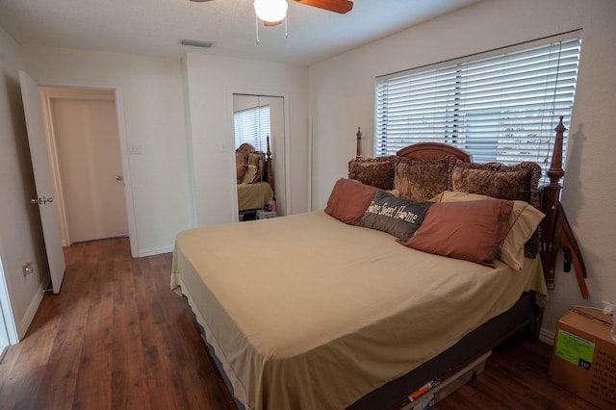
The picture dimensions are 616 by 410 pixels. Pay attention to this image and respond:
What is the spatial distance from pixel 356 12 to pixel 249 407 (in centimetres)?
276

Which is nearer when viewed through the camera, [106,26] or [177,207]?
[106,26]

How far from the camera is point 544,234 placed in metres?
2.06

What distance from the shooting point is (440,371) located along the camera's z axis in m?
1.65

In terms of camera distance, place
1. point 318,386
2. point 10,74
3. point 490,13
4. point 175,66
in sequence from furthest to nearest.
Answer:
point 175,66 > point 10,74 > point 490,13 > point 318,386

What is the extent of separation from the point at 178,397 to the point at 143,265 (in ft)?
7.61

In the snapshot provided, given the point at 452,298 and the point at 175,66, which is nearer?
the point at 452,298

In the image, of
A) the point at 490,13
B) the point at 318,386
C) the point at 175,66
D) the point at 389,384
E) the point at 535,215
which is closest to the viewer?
the point at 318,386

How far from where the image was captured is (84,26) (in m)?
2.74

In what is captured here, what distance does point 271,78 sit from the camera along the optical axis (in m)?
4.18

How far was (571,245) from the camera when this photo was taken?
6.58 ft

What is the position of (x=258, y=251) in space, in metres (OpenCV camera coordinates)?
(-0.33, 0.31, 2.12)

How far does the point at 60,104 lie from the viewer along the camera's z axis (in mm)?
4262

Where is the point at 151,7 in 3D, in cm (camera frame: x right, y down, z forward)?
(-119, -150, 239)

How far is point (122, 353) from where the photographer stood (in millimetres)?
2145

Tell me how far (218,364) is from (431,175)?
6.79 ft

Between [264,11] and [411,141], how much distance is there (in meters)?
1.97

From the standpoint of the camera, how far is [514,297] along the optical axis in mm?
1929

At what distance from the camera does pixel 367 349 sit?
1.29 meters

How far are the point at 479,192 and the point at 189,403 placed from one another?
225 cm

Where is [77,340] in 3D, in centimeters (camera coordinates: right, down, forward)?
(-168, 98, 229)

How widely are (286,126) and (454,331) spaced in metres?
3.45
